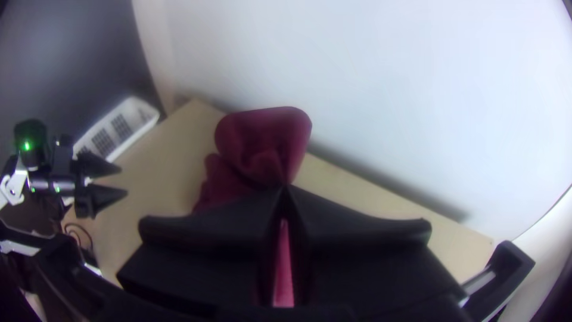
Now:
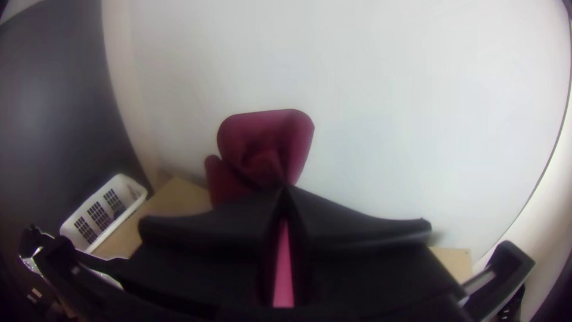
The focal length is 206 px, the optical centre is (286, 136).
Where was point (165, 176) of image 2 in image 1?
[181, 100]
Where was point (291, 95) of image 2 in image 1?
[357, 11]
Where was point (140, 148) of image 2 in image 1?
[158, 71]
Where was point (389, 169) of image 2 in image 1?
[446, 125]
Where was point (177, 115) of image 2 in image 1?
[205, 29]
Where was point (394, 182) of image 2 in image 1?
[447, 141]
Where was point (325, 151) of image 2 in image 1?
[382, 86]
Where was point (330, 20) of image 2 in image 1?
out of view
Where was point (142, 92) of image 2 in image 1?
[166, 7]
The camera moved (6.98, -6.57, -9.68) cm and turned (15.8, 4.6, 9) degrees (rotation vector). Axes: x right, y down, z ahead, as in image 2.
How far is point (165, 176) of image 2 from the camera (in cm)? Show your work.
In image 1: (181, 100)
Lens distortion: too large to triangulate
Depth by eye ~ 117.4 cm
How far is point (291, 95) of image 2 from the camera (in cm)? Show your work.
In image 1: (357, 11)
Lens distortion: too large to triangulate
Depth by eye ~ 52.6 cm
